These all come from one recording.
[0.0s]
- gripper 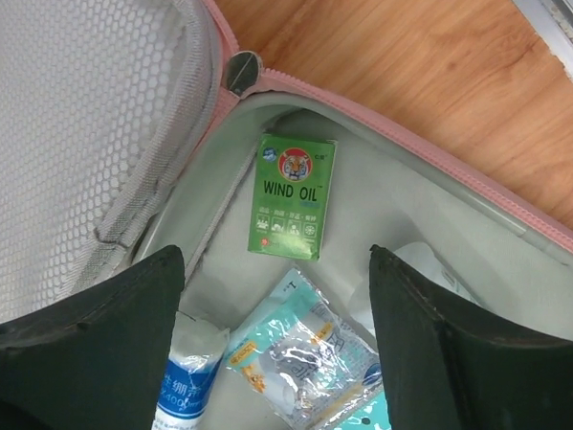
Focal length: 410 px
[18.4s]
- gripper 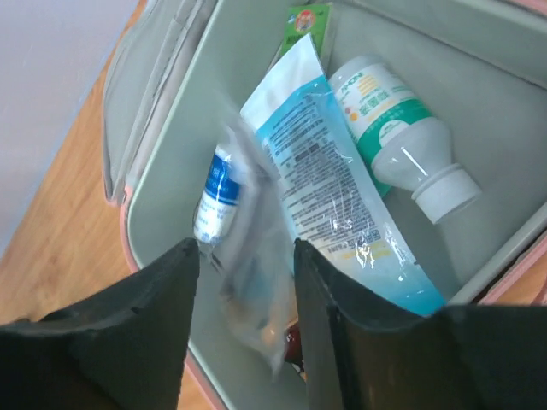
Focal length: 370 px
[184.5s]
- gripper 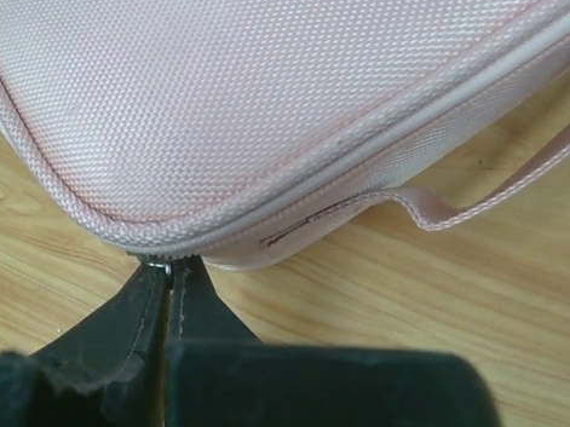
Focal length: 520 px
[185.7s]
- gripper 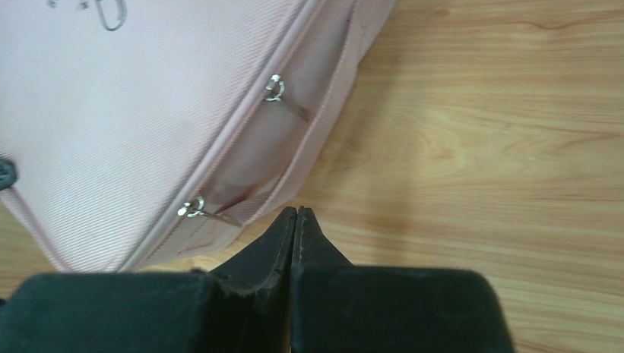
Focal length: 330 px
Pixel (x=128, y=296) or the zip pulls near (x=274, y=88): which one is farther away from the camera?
The zip pulls near (x=274, y=88)
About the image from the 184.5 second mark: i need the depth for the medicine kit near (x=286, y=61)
113 millimetres
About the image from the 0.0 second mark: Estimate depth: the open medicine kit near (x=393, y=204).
199 millimetres
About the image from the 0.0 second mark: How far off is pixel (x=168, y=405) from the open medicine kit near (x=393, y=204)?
151 millimetres
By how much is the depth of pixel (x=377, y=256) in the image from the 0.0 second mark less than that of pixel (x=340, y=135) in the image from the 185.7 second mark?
89 millimetres
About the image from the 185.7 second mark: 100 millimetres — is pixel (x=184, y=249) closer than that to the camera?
No
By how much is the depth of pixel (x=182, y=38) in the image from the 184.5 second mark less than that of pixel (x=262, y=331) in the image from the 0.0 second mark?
94 millimetres
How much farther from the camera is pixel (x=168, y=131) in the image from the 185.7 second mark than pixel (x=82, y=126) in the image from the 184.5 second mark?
32 millimetres
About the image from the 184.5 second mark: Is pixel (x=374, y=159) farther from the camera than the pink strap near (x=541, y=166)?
No
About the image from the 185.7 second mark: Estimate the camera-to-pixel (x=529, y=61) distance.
188 millimetres
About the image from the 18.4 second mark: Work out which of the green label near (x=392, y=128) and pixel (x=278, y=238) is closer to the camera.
The green label near (x=392, y=128)
